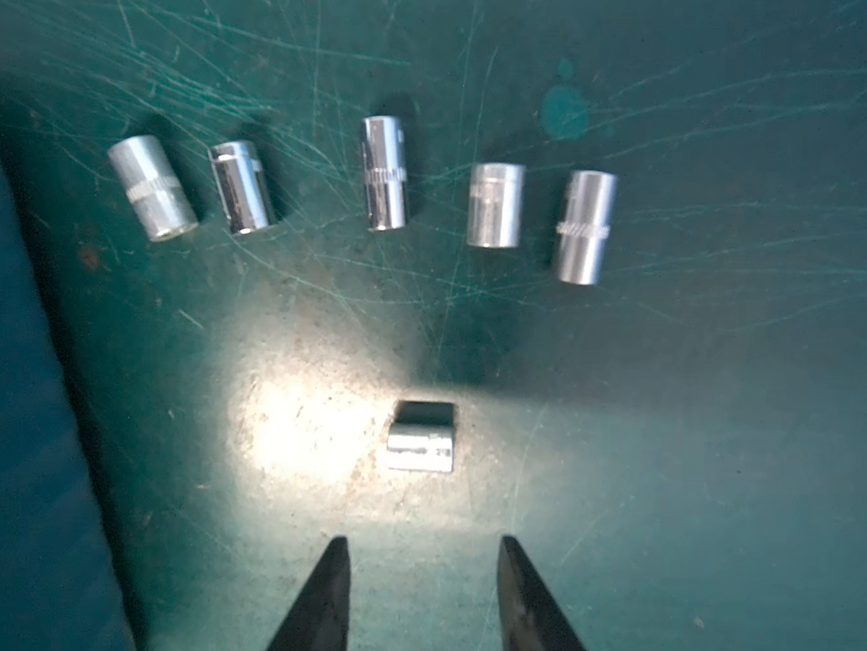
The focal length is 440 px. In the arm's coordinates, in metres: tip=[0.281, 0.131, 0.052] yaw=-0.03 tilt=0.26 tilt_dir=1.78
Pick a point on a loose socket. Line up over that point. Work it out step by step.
Loose socket: pixel (422, 448)
Spot straight below the gripper: (421, 473)
Error right in the picture ≈ 0.001 m
Error up in the picture ≈ 0.013 m
Picture right, in the arm's axes = (cos(yaw), sin(yaw)) = (cos(-0.03), sin(-0.03)) = (1.000, -0.030)
Picture up, in the arm's axes = (-sin(yaw), cos(yaw)) = (0.030, 1.000)
Move = error right · picture right + error up · picture up = 0.001 · (1.000, -0.030) + 0.013 · (0.030, 1.000) = (0.001, 0.013) m
Goal = tip + move = (0.281, 0.131) + (0.001, 0.013) = (0.282, 0.144) m
Distance to move = √(0.001² + 0.013²) = 0.013 m
Already lined up (within 0.02 m)? 0.013 < 0.02, so yes
